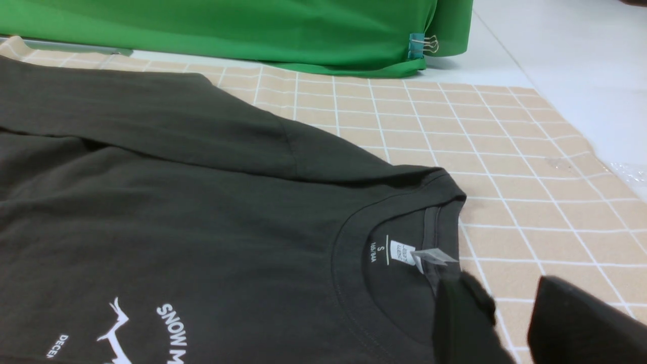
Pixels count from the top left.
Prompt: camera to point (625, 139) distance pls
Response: 528 mm.

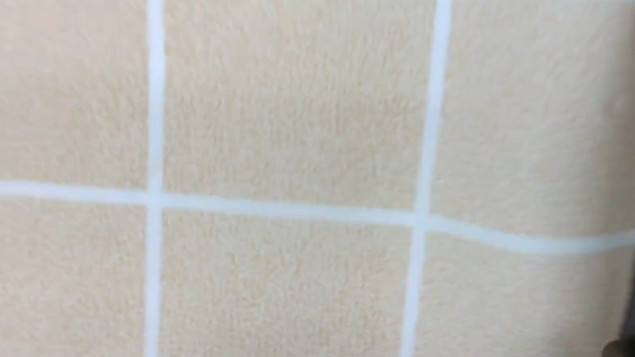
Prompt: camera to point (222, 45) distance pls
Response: 124 mm.

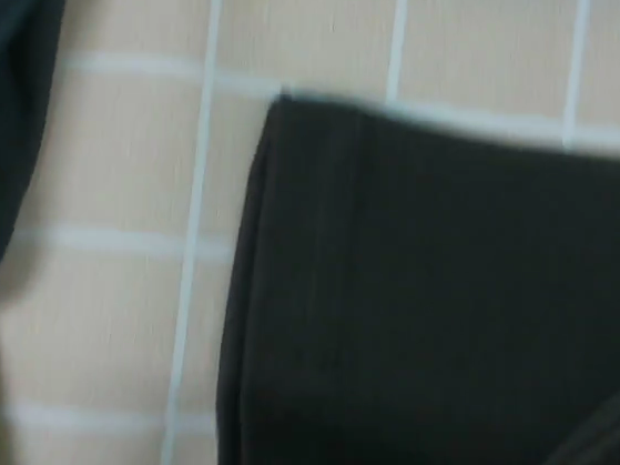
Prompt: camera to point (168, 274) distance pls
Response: 224 mm.

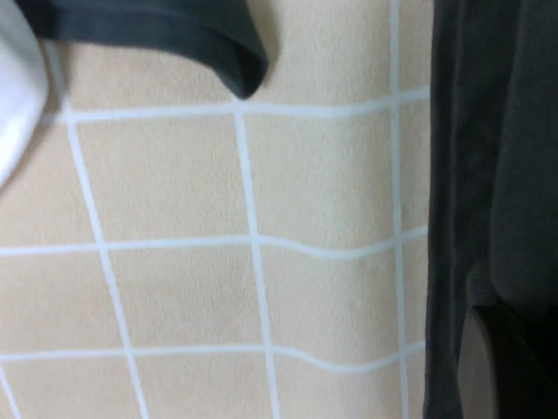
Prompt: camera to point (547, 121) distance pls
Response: 91 mm.

